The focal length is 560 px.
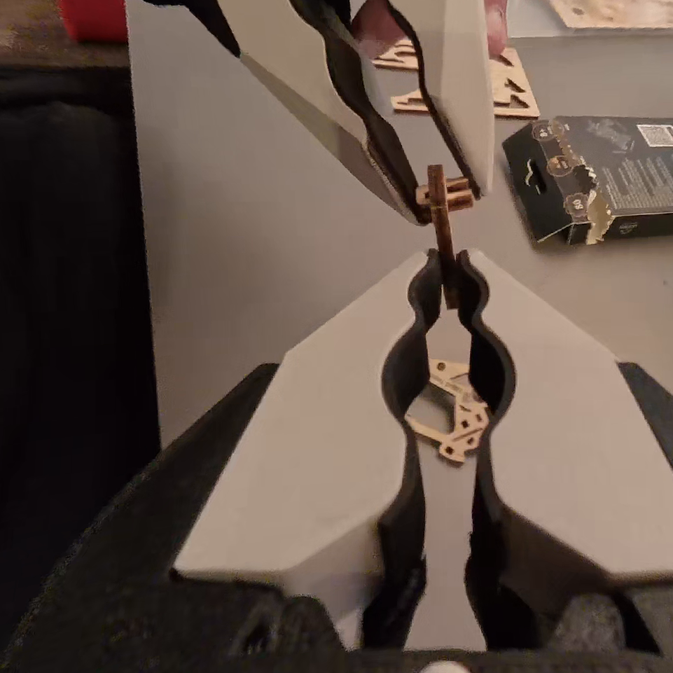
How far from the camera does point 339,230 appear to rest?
0.346m

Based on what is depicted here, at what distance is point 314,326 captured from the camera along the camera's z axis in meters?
0.310

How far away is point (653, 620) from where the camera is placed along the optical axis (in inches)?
2.17

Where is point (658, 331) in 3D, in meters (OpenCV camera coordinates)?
(0.196, -0.002, 0.310)

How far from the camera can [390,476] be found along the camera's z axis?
76 millimetres

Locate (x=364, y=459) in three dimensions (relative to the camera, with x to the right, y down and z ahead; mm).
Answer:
(5, 17, 79)

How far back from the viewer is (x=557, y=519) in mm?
66

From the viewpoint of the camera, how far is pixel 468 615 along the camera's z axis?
9.32 inches

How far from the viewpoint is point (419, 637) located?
0.234 meters

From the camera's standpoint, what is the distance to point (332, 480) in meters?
0.077

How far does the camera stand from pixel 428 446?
0.275 m

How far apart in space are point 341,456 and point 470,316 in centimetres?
5.5

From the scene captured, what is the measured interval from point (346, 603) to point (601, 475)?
0.036 m

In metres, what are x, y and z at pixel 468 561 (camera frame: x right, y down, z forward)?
(0.060, 0.099, 0.247)

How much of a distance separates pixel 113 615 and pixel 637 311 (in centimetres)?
32.9
